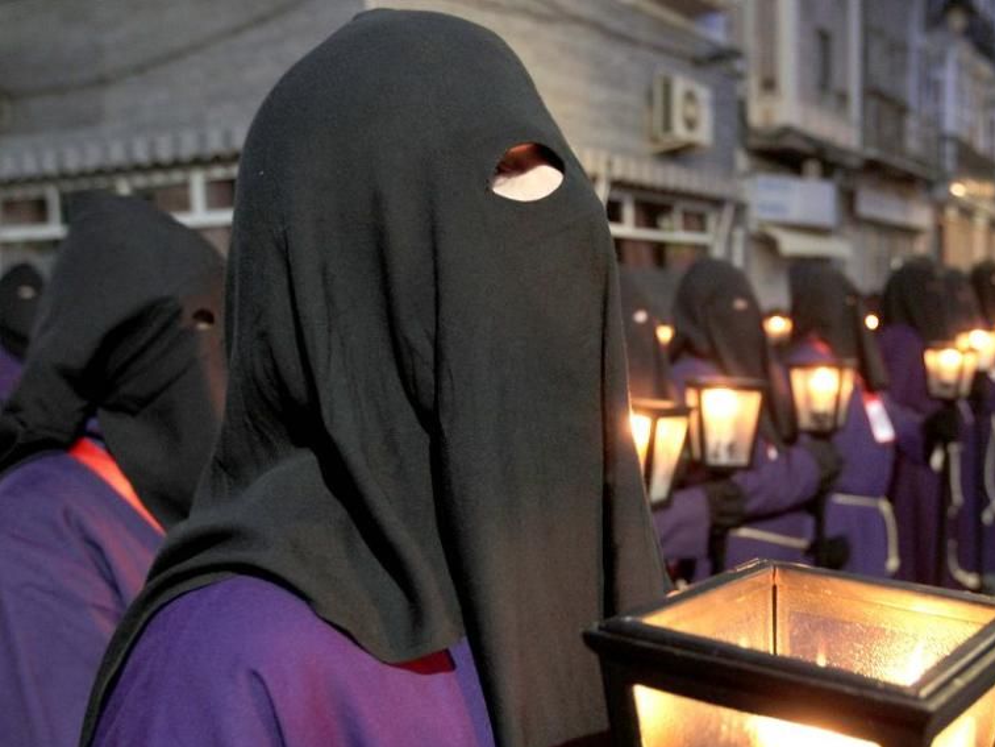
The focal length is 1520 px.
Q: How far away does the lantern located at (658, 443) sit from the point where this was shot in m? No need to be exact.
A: 4.1
